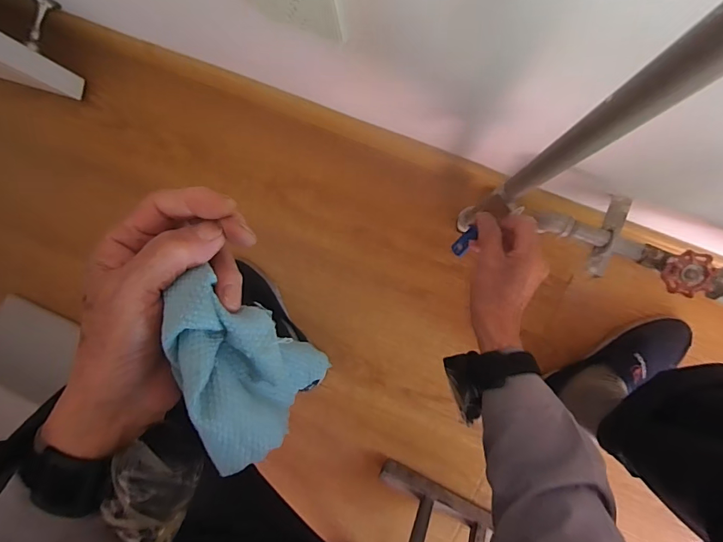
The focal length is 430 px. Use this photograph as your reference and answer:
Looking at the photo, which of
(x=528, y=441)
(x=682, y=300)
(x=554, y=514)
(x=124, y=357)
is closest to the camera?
(x=124, y=357)

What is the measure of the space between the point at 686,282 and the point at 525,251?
18.0 cm

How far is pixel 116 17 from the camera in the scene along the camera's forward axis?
31.04 inches

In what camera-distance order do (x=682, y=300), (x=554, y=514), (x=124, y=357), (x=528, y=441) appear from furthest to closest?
(x=682, y=300), (x=528, y=441), (x=554, y=514), (x=124, y=357)

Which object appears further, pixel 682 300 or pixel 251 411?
pixel 682 300

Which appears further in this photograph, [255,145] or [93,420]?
[255,145]

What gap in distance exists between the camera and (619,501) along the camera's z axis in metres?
0.729

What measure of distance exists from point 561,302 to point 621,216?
0.658 feet

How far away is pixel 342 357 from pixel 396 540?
352mm

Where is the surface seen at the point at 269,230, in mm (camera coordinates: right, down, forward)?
(-164, -71, 762)

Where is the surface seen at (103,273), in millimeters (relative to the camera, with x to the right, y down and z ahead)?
(-142, 2, 232)

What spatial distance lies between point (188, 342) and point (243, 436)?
0.058 metres

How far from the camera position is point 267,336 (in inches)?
9.60

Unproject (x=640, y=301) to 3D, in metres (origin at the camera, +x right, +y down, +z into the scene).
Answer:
(0.451, 0.050, 0.714)

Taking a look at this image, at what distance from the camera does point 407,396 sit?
750mm

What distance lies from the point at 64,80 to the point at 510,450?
2.900ft

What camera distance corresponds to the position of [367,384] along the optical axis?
0.749 m

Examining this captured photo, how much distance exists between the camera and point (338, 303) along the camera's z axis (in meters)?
0.744

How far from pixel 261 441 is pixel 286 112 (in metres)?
0.648

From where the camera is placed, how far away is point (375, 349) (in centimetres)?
74.6

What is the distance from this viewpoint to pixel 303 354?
0.294 m

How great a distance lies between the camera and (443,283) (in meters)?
0.727
